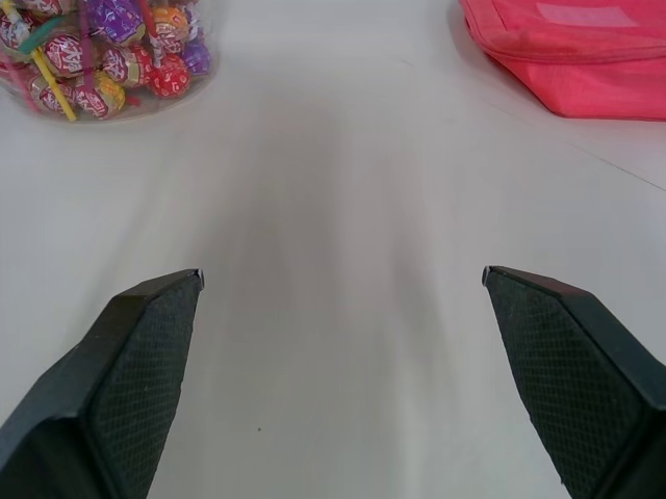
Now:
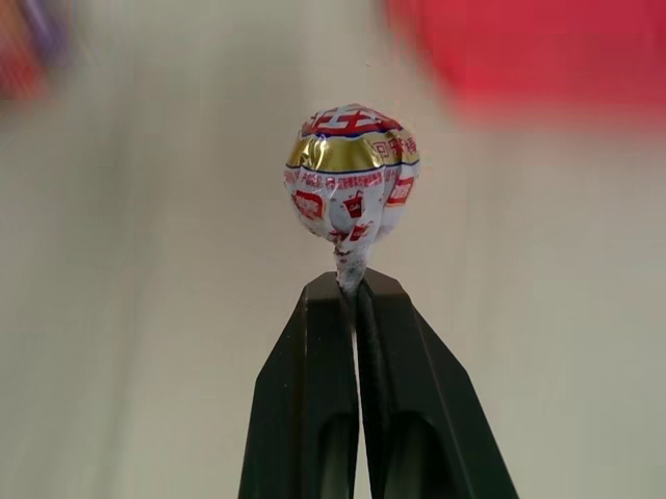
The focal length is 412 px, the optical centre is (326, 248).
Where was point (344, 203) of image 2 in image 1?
moved
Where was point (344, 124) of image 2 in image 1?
moved
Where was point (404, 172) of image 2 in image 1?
moved
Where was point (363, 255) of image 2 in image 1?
moved
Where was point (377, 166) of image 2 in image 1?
moved
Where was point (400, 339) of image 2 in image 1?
on the gripper
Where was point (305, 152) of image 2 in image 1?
moved
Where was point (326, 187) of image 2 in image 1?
moved
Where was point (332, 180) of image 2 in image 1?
moved
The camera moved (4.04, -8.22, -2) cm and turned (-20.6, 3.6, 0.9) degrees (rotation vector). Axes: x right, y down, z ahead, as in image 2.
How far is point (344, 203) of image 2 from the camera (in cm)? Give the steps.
Same point in image 1: it moved, so can't triangulate
Depth by eye ~ 7.7 cm
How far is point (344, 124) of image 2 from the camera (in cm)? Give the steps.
Same point in image 1: it moved, so can't triangulate
Depth by eye ~ 8.1 cm
